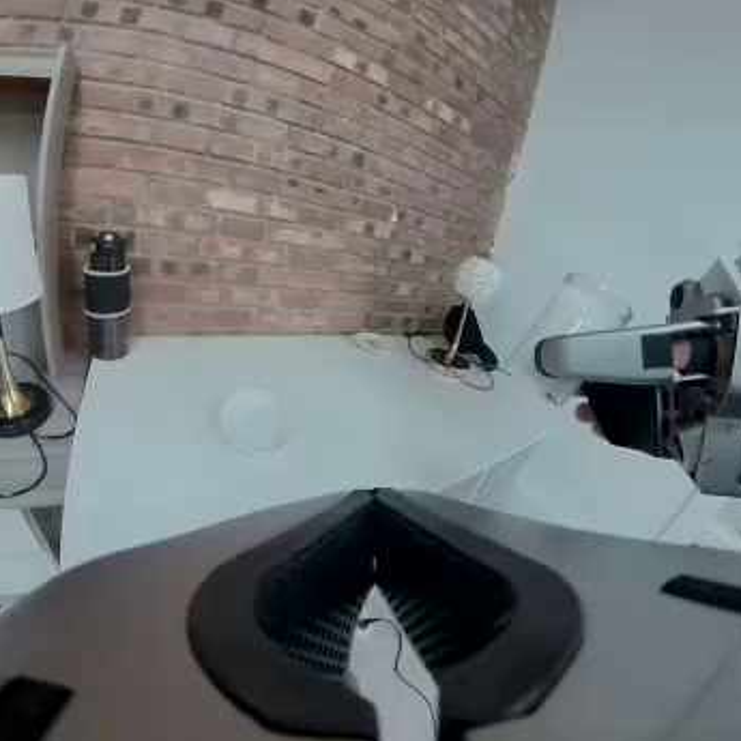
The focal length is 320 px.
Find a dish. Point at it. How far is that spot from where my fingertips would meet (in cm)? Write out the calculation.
Where the fingertips would meet: at (392, 484), depth ≈ 11.0 cm
Dish: at (254, 419), depth ≈ 54.5 cm
Forward = object depth - fingertip depth = 54.5 - 11.0 = 43.5 cm
Right of the fingertips ≈ -21.2 cm
Down from the fingertips ≈ 9.6 cm
Total distance = sqrt(forward^2 + right^2 + down^2) = sqrt(43.5^2 + (-21.2)^2 + 9.6^2) = 49.3 cm
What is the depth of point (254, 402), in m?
0.582
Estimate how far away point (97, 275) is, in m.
0.493
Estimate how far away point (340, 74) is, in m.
0.681
